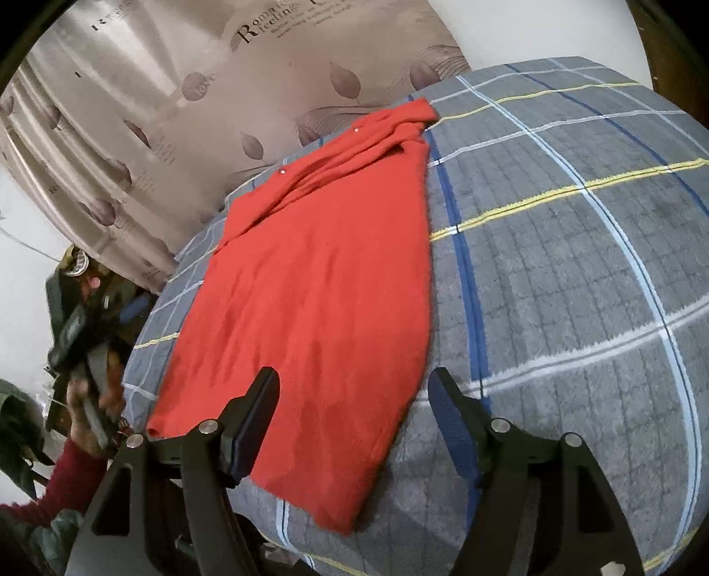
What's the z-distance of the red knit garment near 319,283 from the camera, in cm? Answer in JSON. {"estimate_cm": 21.3}
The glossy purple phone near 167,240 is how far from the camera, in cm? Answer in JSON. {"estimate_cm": null}
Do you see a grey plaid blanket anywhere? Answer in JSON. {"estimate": true}
